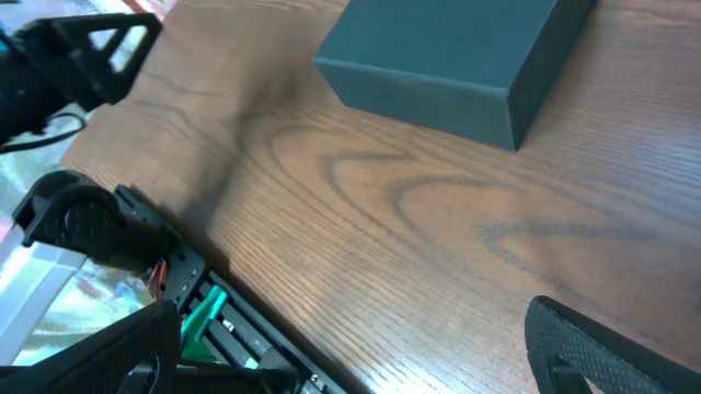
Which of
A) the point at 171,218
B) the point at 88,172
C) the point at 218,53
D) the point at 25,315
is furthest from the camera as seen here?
the point at 88,172

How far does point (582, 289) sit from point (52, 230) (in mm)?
438

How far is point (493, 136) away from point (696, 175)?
13.4cm

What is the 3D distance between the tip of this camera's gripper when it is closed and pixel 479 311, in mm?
208

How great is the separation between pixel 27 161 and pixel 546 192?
1.00 m

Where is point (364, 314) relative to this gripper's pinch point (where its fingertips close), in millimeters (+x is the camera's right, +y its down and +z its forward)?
(15, 70, 216)

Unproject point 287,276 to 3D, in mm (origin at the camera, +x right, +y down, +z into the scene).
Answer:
(-61, 84, 366)

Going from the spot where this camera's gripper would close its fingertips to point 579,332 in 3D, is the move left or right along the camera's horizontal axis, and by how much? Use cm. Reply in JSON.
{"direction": "right", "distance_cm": 4.8}

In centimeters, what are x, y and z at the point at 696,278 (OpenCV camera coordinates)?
(21.7, 5.2, 21.9)

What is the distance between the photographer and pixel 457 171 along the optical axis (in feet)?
1.06

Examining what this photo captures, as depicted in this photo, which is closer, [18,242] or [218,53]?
[18,242]

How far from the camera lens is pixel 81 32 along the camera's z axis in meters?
0.28

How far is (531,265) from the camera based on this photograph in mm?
265

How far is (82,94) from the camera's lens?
29.7cm

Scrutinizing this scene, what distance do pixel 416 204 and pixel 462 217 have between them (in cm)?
4.4

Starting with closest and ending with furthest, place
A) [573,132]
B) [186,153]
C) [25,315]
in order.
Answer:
[573,132], [25,315], [186,153]

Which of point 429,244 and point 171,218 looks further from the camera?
point 171,218

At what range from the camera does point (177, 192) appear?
0.52 m

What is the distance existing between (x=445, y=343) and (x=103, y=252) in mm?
341

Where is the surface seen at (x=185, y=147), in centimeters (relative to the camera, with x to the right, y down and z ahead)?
(-25.5, -7.6, 55.9)

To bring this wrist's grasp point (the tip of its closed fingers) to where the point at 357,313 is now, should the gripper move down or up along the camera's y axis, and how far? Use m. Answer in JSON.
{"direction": "down", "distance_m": 0.070}

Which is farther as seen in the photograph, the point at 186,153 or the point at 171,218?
the point at 186,153

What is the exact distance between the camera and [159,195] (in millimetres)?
539

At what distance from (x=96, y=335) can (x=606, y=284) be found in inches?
11.18

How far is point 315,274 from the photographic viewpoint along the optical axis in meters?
0.35

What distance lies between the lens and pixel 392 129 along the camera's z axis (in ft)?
1.24

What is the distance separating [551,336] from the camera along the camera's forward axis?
81 millimetres
